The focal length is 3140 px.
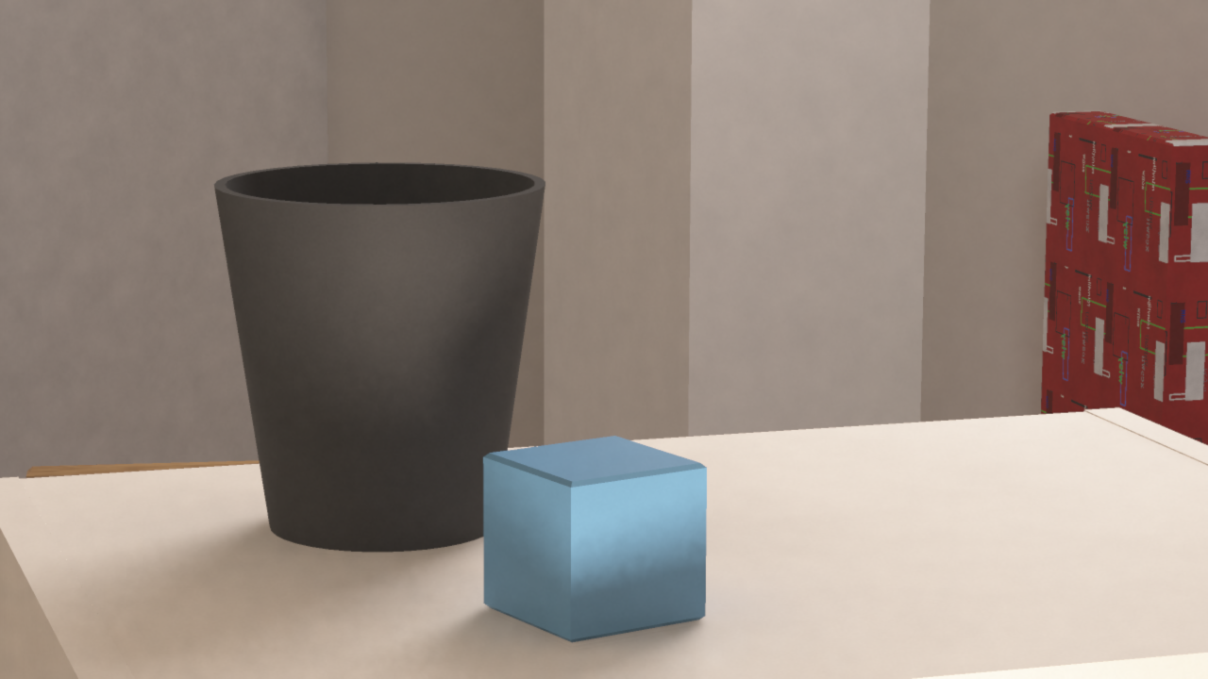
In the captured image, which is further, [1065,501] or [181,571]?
[1065,501]

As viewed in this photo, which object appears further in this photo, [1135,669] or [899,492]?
[899,492]

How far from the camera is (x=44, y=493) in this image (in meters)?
0.924

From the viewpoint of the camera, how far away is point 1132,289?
3780mm

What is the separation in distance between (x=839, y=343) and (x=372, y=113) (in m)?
1.689

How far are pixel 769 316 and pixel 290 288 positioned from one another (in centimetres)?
255.9

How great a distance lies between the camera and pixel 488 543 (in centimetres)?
79.6

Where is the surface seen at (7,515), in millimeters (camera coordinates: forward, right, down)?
(895, -170, 50)

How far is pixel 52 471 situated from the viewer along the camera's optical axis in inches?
109.15

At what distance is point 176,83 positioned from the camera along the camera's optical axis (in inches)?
186.09

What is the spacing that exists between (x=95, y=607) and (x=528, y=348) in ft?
13.185

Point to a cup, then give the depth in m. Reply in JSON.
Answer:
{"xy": [379, 341], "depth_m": 0.838}

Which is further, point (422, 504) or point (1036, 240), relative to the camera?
point (1036, 240)

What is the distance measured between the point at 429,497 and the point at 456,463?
0.012 m

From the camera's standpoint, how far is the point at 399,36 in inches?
192.38

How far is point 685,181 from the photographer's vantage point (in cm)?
334.9

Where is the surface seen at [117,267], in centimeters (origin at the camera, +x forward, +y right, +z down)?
(467.1, -72.3, -10.7)

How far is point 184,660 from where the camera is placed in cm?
75.3
